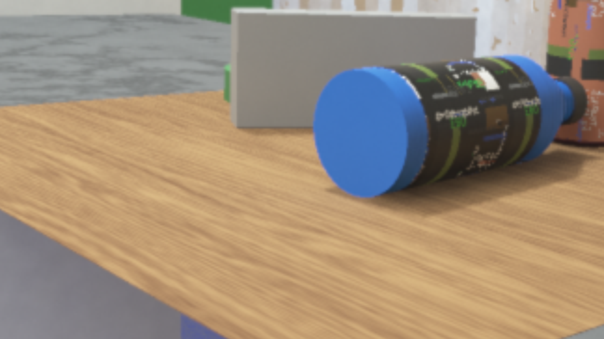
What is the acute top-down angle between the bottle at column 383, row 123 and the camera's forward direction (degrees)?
Approximately 46°.

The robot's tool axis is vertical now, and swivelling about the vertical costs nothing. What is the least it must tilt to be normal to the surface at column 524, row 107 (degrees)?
Approximately 74°.

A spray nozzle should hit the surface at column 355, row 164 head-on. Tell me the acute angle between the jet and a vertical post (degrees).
Approximately 90°.

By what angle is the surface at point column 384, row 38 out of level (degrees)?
Approximately 90°.

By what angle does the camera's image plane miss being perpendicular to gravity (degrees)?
Approximately 77°.

